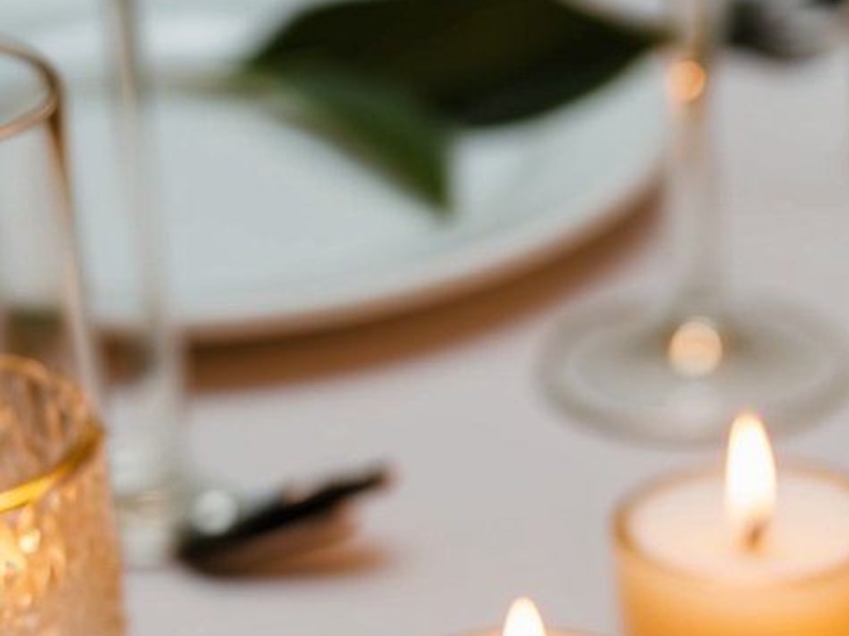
Along the camera's viewing axis, the wine glass stem at (138,256) is 86.0 centimetres out.
The range from the camera to the wine glass foot at (696,370) is 94.7 centimetres.
From the look of it, the green leaf at (437,68) is 100.4 centimetres from the camera.
